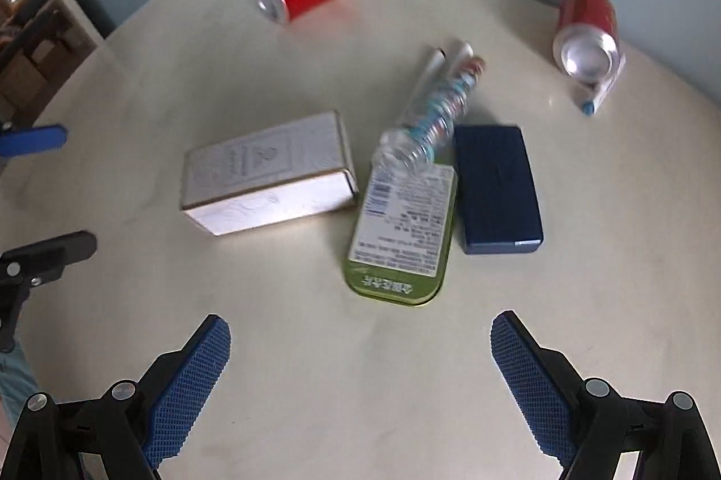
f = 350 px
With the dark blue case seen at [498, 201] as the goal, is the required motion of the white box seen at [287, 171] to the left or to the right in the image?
Right
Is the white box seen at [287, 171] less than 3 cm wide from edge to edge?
No
